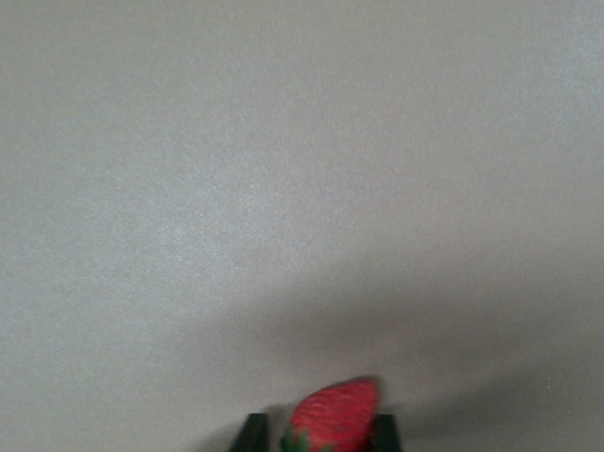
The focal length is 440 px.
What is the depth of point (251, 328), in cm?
16.6
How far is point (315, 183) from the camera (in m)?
0.167
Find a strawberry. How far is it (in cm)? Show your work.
Location: (334, 433)
Opposite edges: (288, 424), (372, 436)
Apparent span = √((372 - 288)² + (436 - 424)²) = 85 px
Physical span ≈ 2.9 cm
Depth = focal length · physical span / apparent span = 440 · 2.9 / 85 = 15.0 cm
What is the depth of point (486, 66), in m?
0.171
